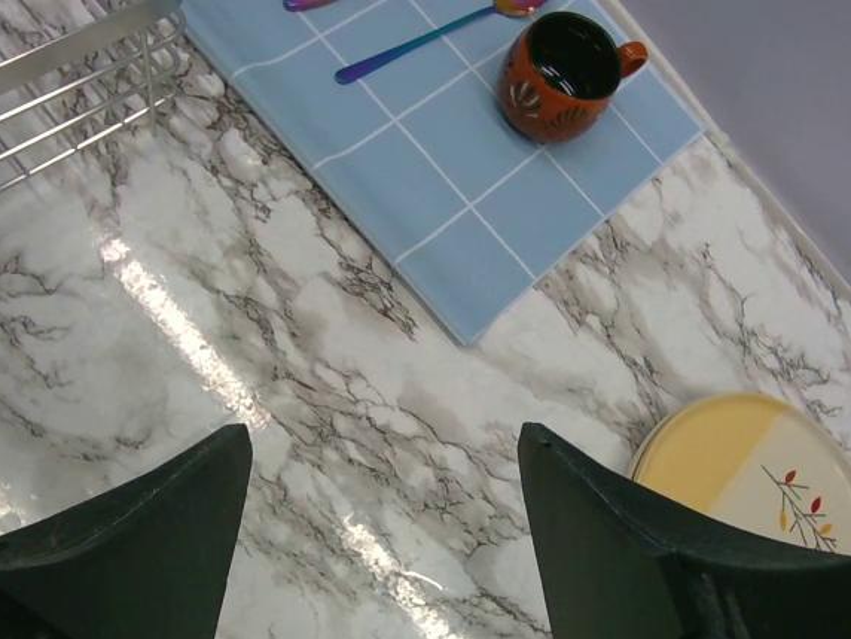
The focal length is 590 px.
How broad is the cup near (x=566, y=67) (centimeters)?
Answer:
9.0 cm
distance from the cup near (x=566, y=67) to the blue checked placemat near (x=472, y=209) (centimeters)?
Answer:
13.4 cm
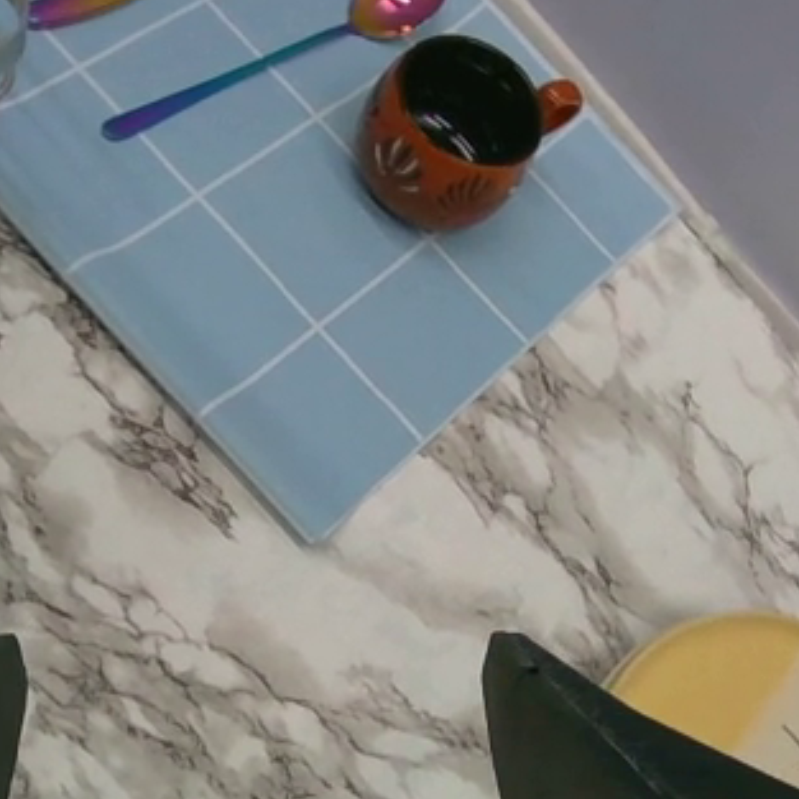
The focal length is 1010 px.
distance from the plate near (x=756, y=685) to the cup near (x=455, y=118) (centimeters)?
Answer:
30.3 cm
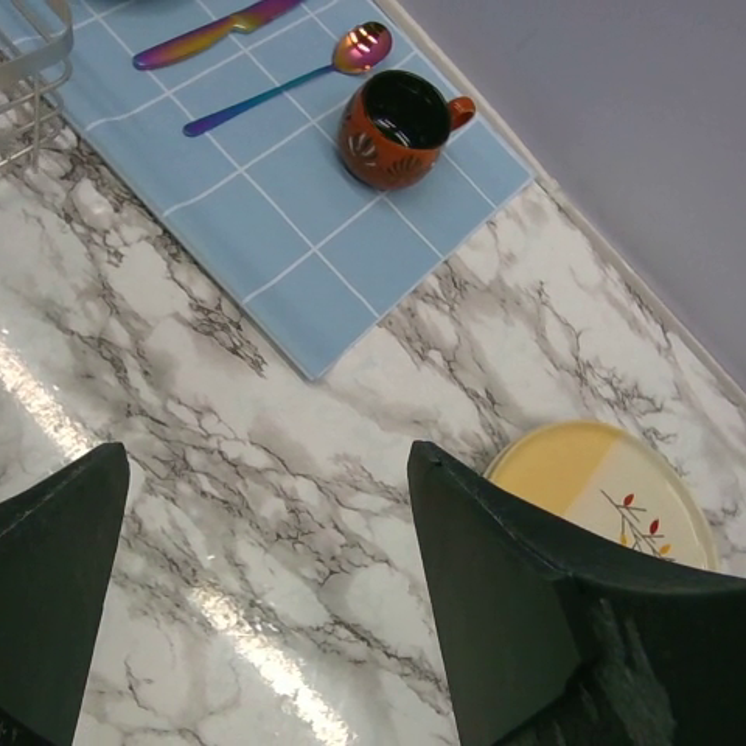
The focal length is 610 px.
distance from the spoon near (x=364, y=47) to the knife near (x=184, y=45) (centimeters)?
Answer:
15.0 cm
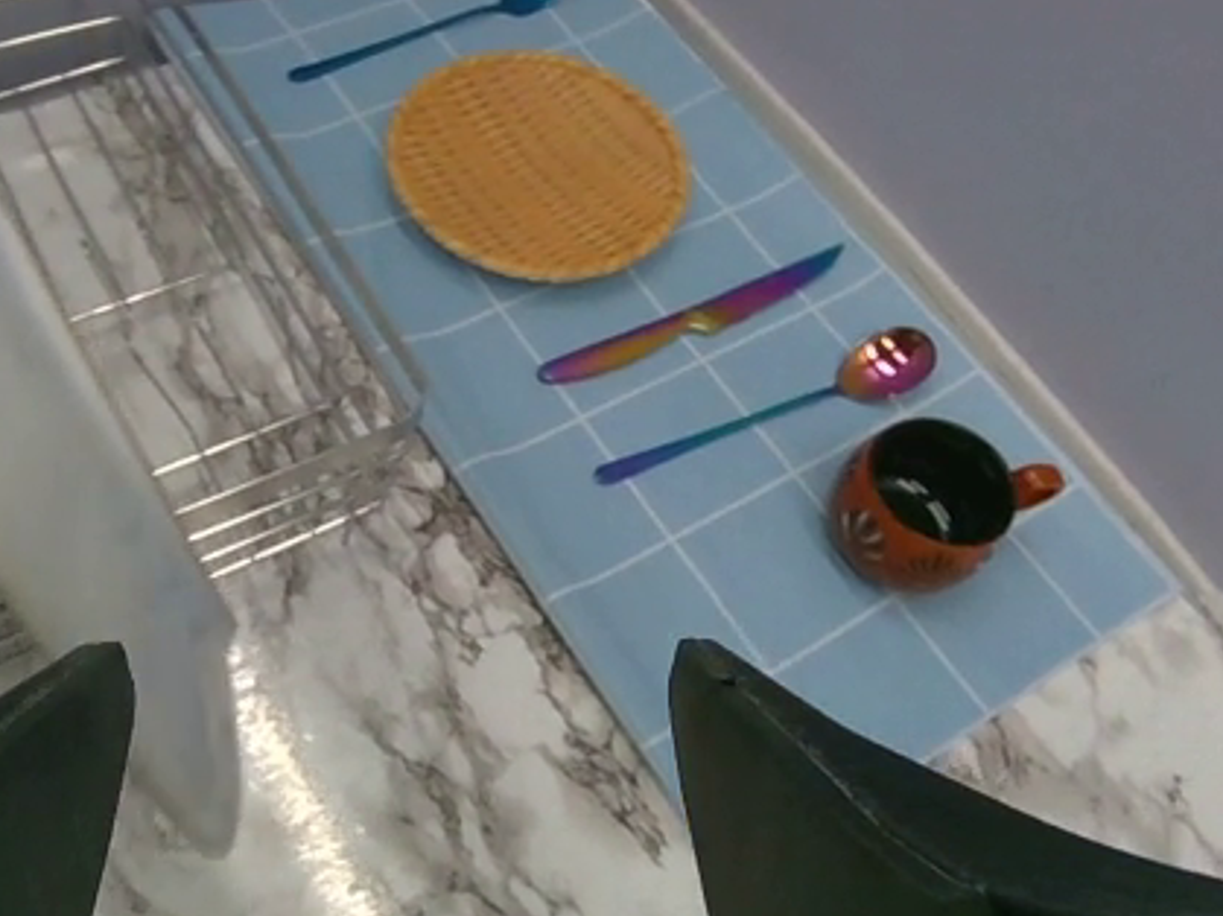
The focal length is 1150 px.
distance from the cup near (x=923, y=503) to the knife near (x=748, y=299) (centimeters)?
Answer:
15.8 cm
